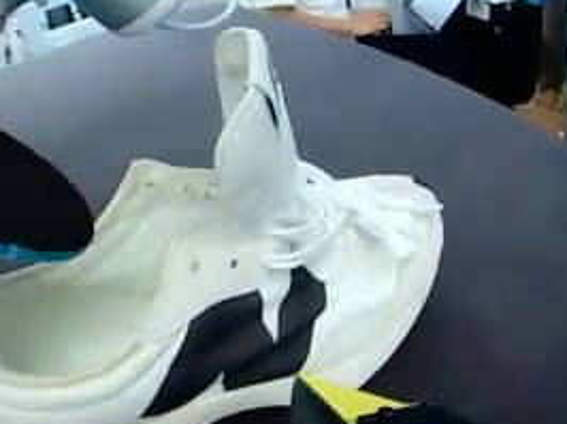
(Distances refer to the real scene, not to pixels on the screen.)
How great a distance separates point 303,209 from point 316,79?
1.295 feet

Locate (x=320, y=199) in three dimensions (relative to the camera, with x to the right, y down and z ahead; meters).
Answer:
(0.018, -0.006, 0.214)

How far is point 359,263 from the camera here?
0.22 meters

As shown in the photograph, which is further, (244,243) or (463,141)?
(463,141)

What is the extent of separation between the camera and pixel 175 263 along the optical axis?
16.2 cm

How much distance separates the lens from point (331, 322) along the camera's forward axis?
0.21m

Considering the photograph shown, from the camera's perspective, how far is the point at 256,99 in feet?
0.47

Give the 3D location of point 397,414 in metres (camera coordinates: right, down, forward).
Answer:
(0.025, 0.038, 0.080)

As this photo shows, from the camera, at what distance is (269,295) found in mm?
192

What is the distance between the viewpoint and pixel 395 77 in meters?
0.56

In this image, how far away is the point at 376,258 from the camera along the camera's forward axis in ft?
0.74

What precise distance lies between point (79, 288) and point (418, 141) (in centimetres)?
34.5

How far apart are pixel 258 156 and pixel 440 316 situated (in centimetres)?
18.0

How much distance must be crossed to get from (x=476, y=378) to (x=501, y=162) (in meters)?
0.23

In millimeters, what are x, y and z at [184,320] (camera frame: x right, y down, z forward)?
(-36, 41, 164)

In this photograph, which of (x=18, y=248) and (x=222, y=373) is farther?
(x=222, y=373)

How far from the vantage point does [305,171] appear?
0.706 feet

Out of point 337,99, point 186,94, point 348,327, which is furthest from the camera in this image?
point 186,94

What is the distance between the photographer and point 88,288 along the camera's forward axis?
203 millimetres

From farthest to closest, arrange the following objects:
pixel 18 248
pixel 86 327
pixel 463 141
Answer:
pixel 463 141 > pixel 86 327 > pixel 18 248

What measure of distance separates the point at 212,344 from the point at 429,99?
427 mm

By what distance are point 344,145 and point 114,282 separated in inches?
11.00

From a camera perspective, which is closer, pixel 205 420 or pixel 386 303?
pixel 205 420
